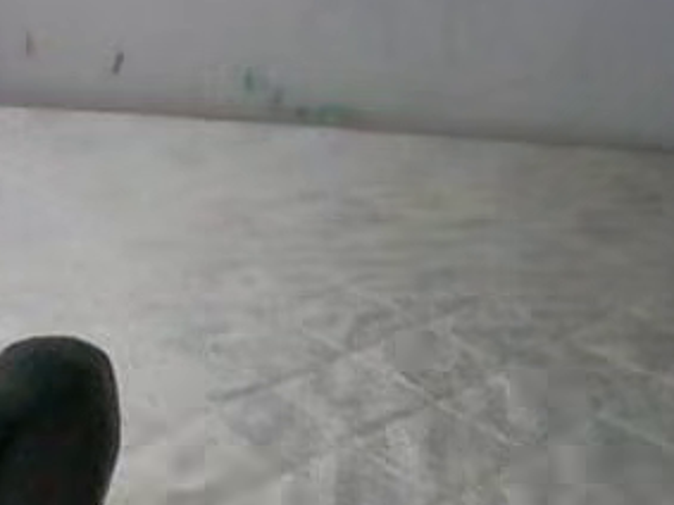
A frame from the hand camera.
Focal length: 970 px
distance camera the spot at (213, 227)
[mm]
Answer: That's 1033 millimetres.
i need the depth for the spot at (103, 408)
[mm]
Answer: Close to 101 millimetres.
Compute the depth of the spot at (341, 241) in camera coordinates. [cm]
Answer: The depth is 102.3 centimetres.
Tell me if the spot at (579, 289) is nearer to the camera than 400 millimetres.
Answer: nope
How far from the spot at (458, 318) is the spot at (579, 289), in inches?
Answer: It comes to 5.9 inches.
